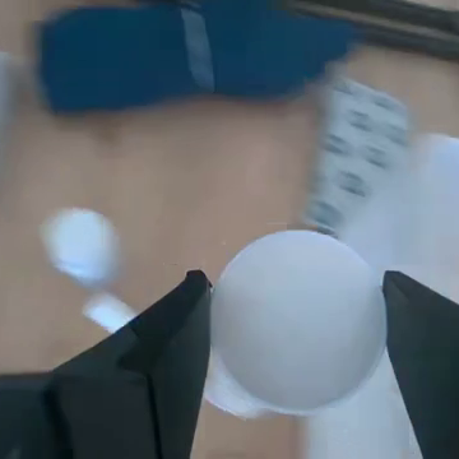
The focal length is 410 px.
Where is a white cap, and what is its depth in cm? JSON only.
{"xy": [293, 318], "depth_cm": 9.9}
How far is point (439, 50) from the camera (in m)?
0.602
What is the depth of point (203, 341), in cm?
9.0
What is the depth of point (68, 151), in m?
0.430
